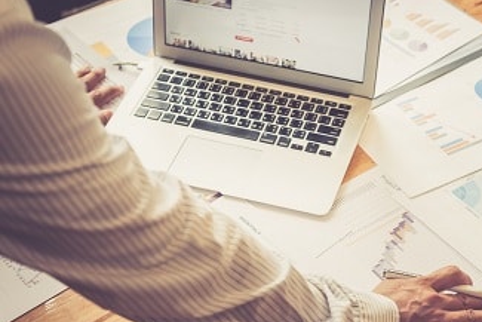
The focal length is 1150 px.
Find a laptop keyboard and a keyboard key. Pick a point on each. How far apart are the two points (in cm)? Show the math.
Laptop keyboard: pixel (245, 112), depth ≈ 145.3 cm
Keyboard key: pixel (226, 129), depth ≈ 143.8 cm
Difference in the image plane ≈ 3.3 cm
Depth difference = 145.3 - 143.8 = 1.5 cm
Total distance = sqrt(difference in the image plane^2 + depth difference^2) = sqrt(3.3^2 + 1.5^2) = 3.6 cm
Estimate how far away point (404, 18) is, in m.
1.621
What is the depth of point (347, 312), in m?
1.198
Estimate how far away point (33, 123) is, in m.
0.972
